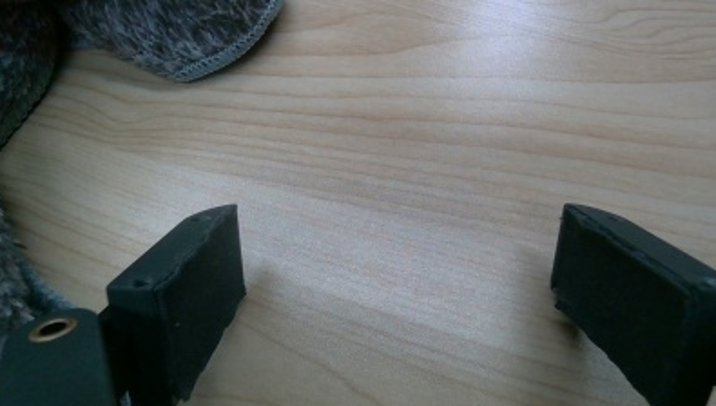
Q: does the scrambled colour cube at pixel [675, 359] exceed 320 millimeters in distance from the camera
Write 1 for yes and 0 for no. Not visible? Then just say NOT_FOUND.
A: NOT_FOUND
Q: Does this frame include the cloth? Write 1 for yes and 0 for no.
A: 1
